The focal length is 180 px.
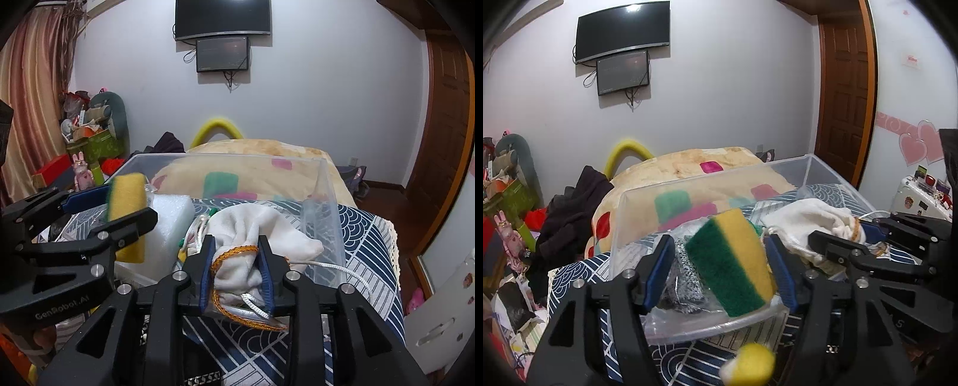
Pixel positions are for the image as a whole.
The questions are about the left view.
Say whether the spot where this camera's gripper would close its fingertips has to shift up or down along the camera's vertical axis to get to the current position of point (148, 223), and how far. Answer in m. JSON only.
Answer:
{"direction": "up", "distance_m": 0.019}

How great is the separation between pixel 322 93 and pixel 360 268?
1493 millimetres

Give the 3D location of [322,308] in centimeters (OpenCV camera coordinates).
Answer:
(4.0, 4.9, 6.3)

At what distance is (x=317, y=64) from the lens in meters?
1.037

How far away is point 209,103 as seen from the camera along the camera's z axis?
1.343 metres

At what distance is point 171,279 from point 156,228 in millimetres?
119

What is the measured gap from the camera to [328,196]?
0.137 meters

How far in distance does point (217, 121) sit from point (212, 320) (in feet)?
4.825

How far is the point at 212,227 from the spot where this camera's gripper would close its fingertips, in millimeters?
24

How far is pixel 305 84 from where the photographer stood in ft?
3.805

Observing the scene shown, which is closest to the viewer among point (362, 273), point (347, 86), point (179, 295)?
point (179, 295)

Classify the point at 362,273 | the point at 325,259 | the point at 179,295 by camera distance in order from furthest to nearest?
1. the point at 362,273
2. the point at 325,259
3. the point at 179,295

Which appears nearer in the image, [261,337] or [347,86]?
[261,337]

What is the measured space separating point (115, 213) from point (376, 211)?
5.968ft

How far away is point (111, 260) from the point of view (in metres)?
0.078

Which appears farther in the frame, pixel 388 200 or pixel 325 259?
pixel 388 200

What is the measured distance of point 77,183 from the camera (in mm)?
801

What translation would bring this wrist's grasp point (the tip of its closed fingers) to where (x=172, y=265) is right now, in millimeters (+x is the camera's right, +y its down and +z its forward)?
(-60, 31, 39)

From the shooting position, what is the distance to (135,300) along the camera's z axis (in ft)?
0.202

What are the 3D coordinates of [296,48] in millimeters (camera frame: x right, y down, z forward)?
(489, -1131, 991)

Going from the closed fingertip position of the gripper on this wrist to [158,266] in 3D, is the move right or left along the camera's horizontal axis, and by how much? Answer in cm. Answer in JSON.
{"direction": "left", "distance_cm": 6.9}

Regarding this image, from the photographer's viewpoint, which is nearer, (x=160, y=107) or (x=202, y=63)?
(x=202, y=63)

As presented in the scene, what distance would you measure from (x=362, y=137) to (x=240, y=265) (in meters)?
1.804

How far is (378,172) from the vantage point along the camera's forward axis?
147.6 cm

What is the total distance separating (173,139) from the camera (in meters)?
0.837

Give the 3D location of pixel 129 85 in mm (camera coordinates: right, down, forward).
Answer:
(-943, -1024, 1249)

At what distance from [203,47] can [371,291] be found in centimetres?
154.0
